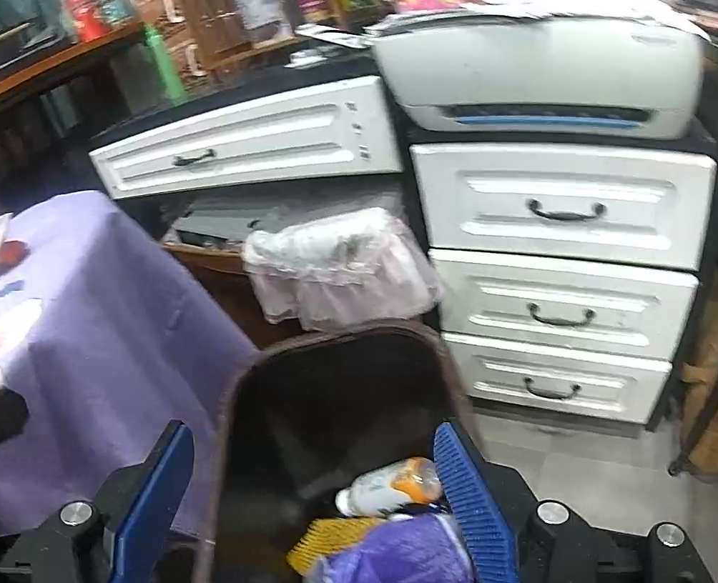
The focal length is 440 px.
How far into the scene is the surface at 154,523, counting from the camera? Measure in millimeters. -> 77 millimeters.
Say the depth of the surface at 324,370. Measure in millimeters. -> 436 millimeters.
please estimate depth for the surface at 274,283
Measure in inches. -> 33.8 inches.
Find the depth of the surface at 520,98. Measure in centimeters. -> 46.3 centimeters.
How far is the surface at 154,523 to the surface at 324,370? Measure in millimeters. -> 360 millimeters.
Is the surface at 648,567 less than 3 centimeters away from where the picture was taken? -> No.
